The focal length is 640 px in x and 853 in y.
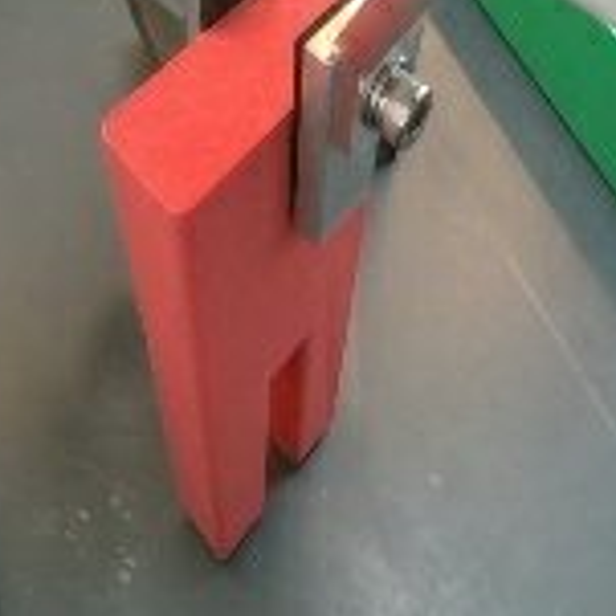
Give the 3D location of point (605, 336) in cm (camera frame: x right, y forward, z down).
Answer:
(13.0, 29.2, 0.9)

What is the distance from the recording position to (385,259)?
11.91 inches

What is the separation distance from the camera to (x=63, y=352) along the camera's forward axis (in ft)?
0.892

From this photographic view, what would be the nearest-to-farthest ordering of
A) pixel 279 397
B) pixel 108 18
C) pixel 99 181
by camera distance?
pixel 279 397, pixel 99 181, pixel 108 18

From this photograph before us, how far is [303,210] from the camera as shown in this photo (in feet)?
0.471

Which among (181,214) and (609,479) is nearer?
(181,214)

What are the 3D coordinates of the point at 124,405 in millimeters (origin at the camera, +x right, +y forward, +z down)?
(-78, 264, 31)

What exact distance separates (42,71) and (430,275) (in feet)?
0.750

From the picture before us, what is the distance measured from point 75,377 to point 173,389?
113 mm

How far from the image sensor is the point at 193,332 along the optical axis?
0.144 meters

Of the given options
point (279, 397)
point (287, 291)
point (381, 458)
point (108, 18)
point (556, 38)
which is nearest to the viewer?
point (287, 291)

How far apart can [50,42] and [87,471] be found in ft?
0.670

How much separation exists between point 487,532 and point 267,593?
86 millimetres

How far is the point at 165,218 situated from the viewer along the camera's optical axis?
4.73 inches

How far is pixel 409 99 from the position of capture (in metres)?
0.114

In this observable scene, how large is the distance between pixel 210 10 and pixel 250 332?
0.063 metres

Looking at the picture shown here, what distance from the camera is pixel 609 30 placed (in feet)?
0.993

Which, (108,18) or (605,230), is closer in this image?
(605,230)

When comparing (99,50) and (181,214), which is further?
(99,50)

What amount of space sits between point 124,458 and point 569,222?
22.3 cm

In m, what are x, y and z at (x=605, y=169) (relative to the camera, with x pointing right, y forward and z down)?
(0.146, 0.326, -0.052)

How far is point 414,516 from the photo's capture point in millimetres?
252

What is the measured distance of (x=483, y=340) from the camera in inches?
11.30
